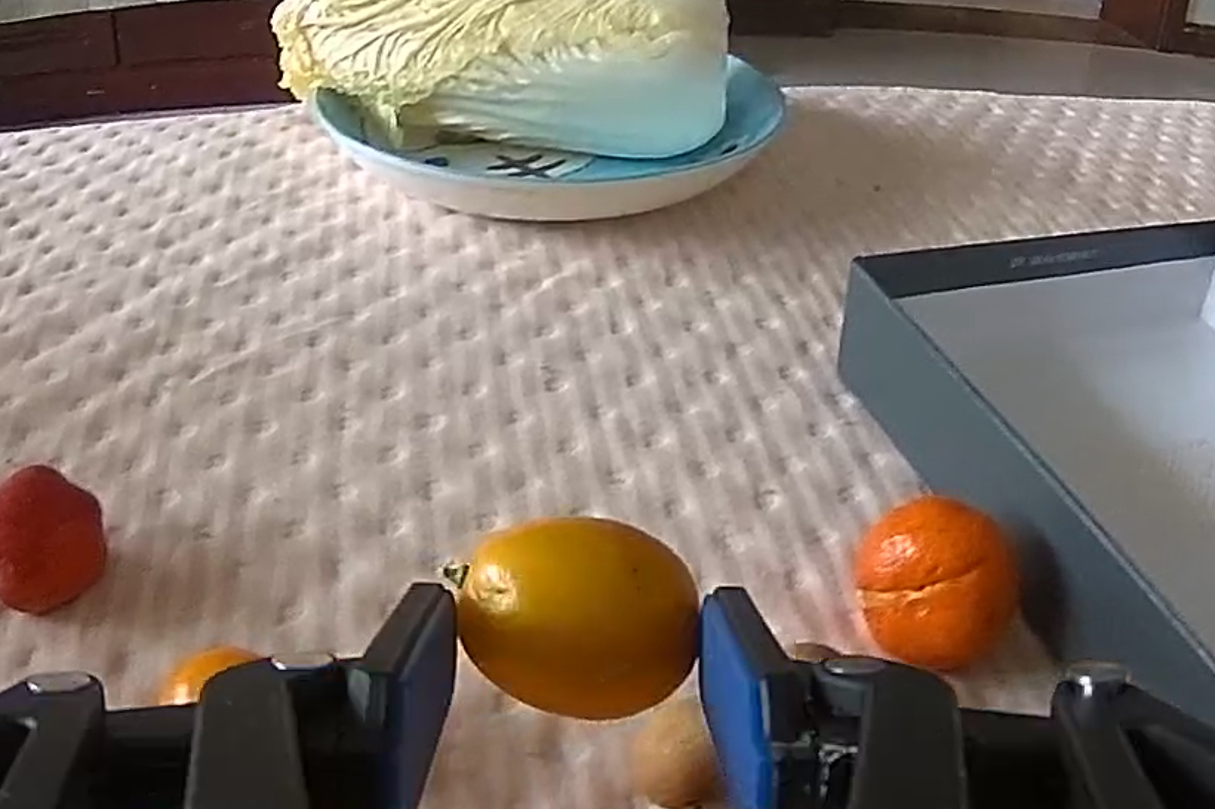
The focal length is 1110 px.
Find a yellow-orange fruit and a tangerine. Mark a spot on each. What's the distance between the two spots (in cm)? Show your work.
Yellow-orange fruit: at (580, 615), depth ~ 15.4 cm
Tangerine: at (935, 583), depth ~ 23.8 cm
Gap across the image ~ 8.2 cm
Depth gap = 23.8 - 15.4 = 8.4 cm
Distance = sqrt(gap across the image**2 + depth gap**2) = sqrt(8.2**2 + 8.4**2) = 11.7 cm
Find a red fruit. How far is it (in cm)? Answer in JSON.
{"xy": [39, 538], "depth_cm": 24.3}
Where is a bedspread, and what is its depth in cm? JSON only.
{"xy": [21, 316], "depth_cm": 36.5}
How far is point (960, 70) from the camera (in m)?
2.25
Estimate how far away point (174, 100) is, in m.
1.74
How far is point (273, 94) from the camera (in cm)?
175.2
